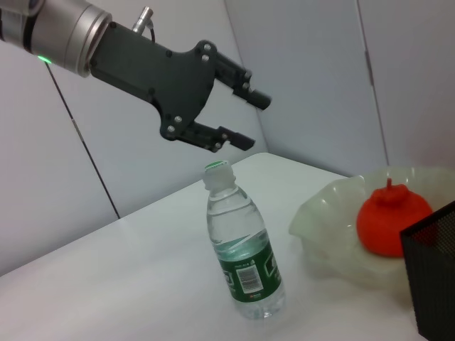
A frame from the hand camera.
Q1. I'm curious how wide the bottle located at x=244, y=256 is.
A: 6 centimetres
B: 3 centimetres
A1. A

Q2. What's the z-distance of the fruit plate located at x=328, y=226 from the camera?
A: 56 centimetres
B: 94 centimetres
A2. A

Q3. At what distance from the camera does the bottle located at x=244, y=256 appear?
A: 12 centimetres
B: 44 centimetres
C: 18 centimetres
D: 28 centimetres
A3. B

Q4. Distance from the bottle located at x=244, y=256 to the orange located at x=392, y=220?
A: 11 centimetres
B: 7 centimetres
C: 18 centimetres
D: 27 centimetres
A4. C

